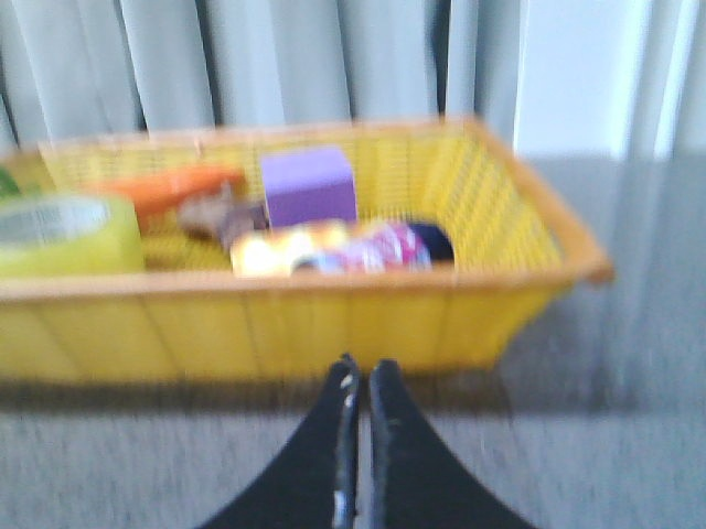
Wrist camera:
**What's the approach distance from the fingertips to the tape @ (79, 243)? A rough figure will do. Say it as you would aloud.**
eight inches

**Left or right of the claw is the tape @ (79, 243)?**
left

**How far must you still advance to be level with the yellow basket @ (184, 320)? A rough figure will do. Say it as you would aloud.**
four inches

